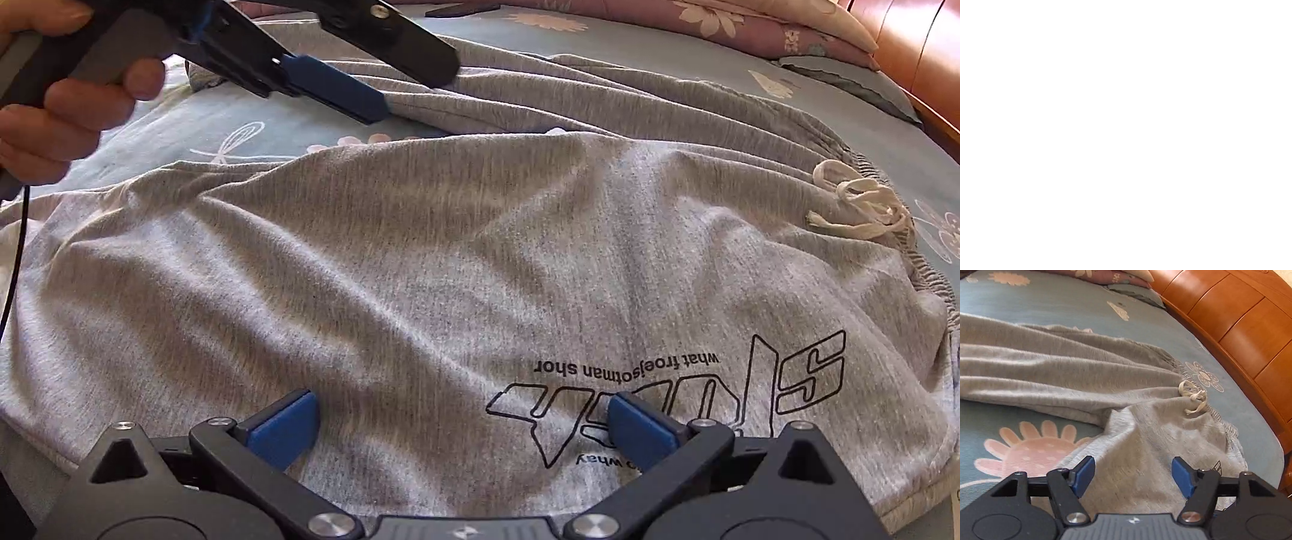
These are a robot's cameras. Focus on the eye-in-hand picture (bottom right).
Estimate the camera's range to the bed near 974,423. Measure in millimeters. Digits only.

163

Pick the nearer of the spot at 1030,537 and the spot at 1183,336.

spot at 1030,537

Is the spot at 1260,363 more in the foreground than the spot at 1041,424?

no

Length of the straight line joining the bed near 974,423 and the spot at 1183,336? Measure in millimeters. Digits only.

866

how much further is the wooden headboard near 1254,323 than the spot at 1071,502 from the cam
Measure in millimeters. Digits only.

672

